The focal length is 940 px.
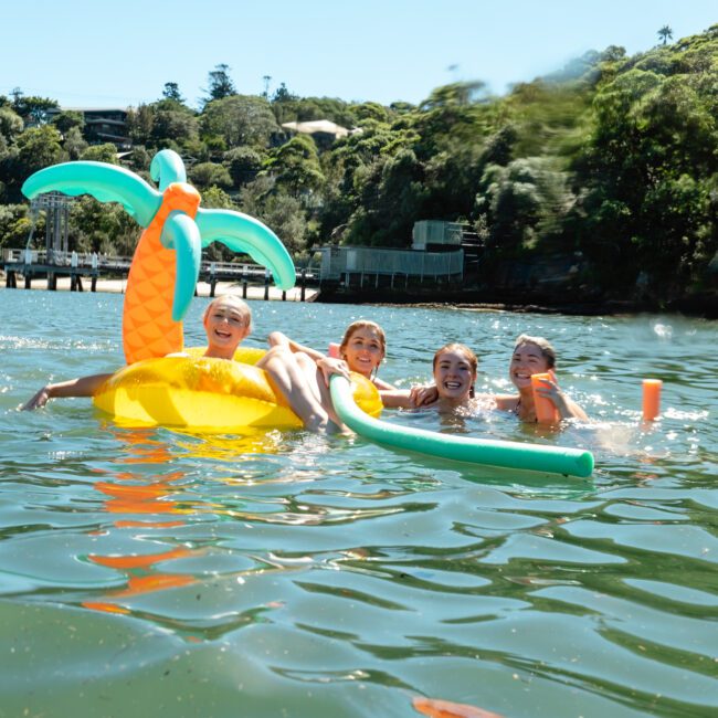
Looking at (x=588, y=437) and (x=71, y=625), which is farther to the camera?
(x=588, y=437)

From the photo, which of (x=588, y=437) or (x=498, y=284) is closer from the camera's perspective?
(x=588, y=437)

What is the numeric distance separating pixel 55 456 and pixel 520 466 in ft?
7.95

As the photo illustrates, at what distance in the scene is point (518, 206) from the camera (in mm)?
20156

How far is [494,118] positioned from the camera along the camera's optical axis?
707 centimetres

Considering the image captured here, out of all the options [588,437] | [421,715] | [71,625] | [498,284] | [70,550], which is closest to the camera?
[421,715]

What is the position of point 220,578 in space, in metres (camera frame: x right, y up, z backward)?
(-0.43, -0.68, -2.91)

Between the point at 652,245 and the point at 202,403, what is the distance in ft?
63.7

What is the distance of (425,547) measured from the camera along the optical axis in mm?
3404

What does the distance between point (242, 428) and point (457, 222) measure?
143 feet

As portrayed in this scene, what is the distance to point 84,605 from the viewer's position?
103 inches

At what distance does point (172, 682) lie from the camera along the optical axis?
219cm

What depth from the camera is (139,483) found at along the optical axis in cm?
430

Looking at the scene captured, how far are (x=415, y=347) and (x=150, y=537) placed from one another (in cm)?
1321

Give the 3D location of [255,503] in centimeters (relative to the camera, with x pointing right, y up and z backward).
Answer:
(-44, -61, -398)

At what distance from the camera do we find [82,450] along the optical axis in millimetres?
5148

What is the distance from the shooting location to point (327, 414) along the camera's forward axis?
604 centimetres

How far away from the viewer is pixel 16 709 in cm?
203

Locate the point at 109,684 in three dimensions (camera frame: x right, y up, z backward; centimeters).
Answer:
(-57, -75, -217)

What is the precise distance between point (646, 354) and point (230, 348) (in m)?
10.4

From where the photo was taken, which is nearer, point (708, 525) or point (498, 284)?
point (708, 525)

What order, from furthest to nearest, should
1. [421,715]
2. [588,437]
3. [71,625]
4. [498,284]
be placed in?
1. [498,284]
2. [588,437]
3. [71,625]
4. [421,715]

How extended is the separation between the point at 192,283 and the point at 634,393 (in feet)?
17.3
